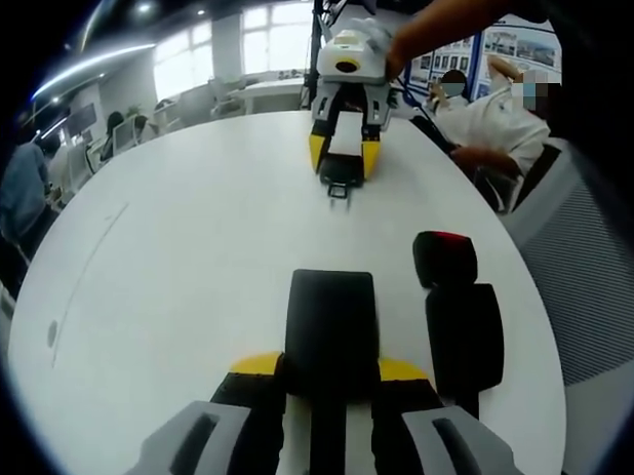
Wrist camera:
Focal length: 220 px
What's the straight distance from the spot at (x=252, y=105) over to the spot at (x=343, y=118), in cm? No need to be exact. 186 centimetres
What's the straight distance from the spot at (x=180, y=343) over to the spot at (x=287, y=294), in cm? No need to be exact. 9 centimetres
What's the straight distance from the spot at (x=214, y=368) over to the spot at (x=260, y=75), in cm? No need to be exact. 461 centimetres
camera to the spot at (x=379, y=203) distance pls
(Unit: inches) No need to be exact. 9 inches
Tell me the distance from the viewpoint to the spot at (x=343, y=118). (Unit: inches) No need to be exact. 20 inches
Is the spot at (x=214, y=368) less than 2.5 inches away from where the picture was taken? No
